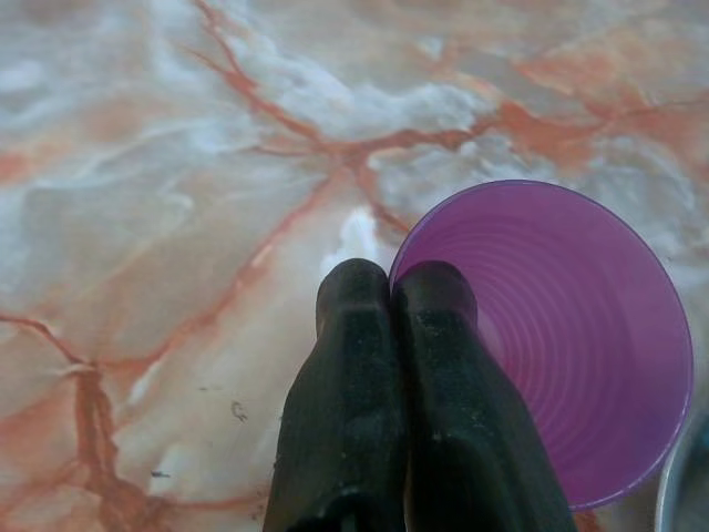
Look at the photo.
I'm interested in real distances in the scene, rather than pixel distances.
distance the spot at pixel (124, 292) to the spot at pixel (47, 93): 5 in
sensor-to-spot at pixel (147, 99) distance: 9 in
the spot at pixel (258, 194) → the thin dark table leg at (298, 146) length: thin dark table leg not found
